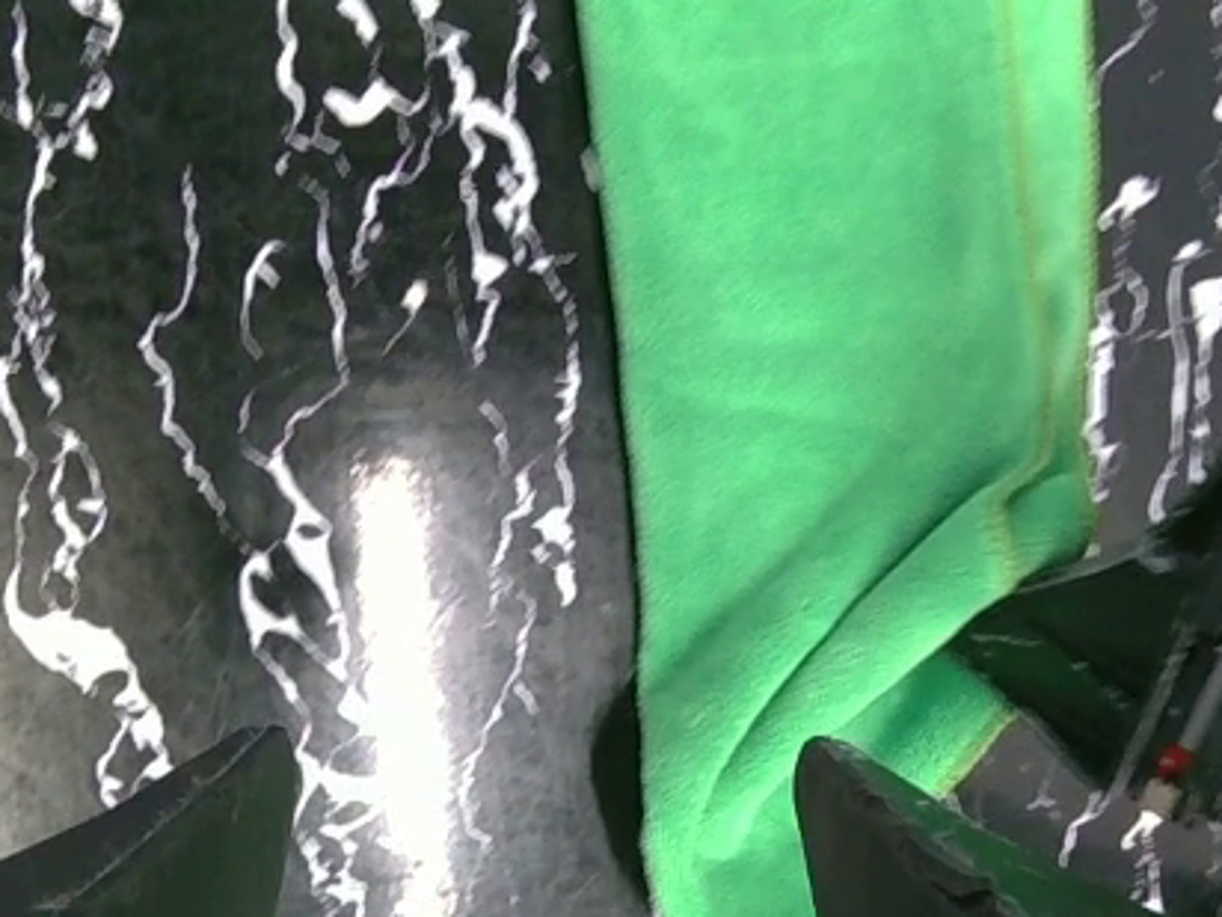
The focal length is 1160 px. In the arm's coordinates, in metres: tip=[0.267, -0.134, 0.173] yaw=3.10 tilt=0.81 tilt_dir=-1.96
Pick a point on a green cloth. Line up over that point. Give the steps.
Green cloth: at (840, 93)
Going straight down, the gripper lands at: (337, 613)
Gap right in the image ≈ 0.138 m
Gap up in the image ≈ 0.144 m
Image right, in the arm's axes = (cos(yaw), sin(yaw)) = (cos(3.10), sin(3.10)) = (-0.999, 0.042)
Image up, in the arm's axes = (-sin(yaw), cos(yaw)) = (-0.042, -0.999)
Move = gap right * image right + gap up * image up = 0.138 * (-0.999, 0.042) + 0.144 * (-0.042, -0.999) = (-0.144, -0.138) m
New position = tip + move = (0.267, -0.134) + (-0.144, -0.138) = (0.123, -0.272) m
Distance to move = sqrt((-0.144)^2 + (-0.138)^2) = 0.199 m
Lined up already (within 0.02 m)? 0.199 >= 0.02, so no
